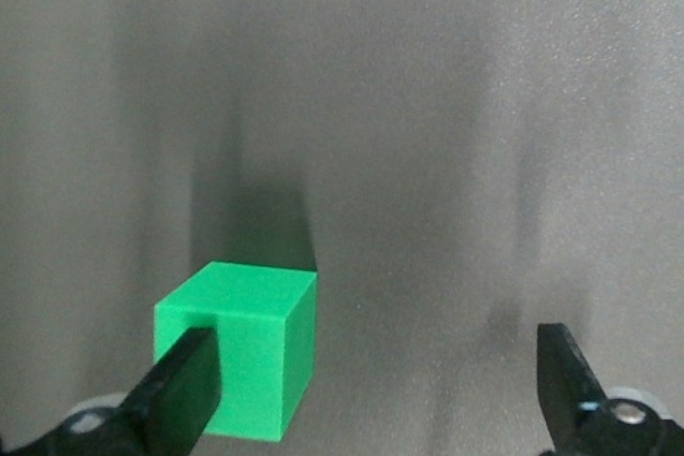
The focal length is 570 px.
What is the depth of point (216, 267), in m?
0.173
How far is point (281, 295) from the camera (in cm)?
15.7
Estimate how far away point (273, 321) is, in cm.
14.3
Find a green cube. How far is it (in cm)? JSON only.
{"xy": [242, 342], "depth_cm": 14.4}
